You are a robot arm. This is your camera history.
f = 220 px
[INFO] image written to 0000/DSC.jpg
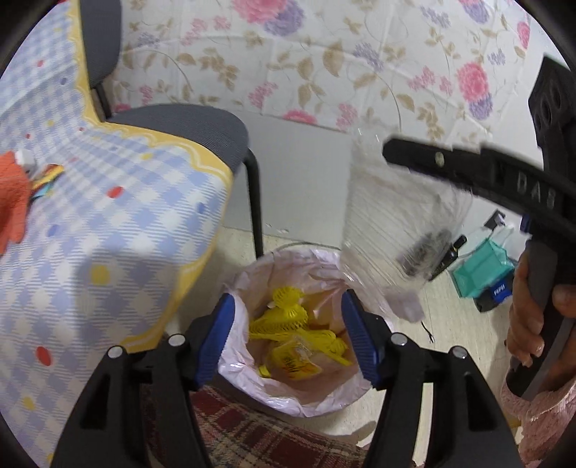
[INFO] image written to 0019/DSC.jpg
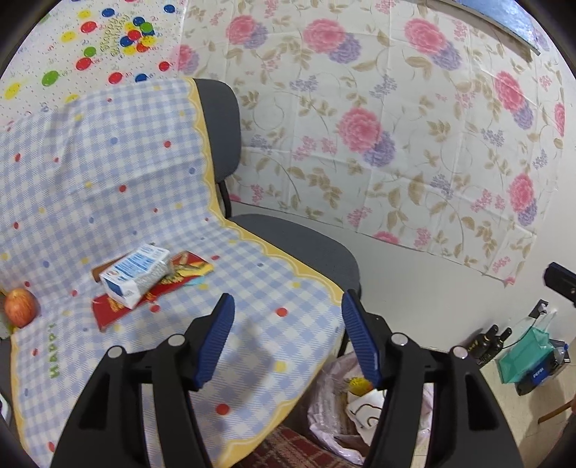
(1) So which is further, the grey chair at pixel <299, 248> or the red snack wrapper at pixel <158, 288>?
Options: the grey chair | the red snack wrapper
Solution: the grey chair
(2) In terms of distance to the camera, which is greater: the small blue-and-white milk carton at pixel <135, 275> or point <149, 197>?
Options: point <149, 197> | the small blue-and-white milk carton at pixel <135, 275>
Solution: point <149, 197>
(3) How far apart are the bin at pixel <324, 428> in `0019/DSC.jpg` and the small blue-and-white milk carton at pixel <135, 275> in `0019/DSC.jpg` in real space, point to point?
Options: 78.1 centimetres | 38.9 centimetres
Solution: 38.9 centimetres
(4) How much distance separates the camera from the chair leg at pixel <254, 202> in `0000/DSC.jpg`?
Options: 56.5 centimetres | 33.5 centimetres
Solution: 33.5 centimetres
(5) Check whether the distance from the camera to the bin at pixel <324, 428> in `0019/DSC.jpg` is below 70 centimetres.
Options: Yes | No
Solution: Yes
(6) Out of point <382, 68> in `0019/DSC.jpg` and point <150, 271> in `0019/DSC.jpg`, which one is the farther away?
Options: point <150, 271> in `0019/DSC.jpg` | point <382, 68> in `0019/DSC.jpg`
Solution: point <382, 68> in `0019/DSC.jpg`
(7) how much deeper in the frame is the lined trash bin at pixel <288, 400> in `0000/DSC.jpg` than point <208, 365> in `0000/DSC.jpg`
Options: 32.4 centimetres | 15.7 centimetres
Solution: 15.7 centimetres
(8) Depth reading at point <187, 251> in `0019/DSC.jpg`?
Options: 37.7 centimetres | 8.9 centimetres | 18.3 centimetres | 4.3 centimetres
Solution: 37.7 centimetres
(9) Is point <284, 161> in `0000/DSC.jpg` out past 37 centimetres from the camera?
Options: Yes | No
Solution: Yes
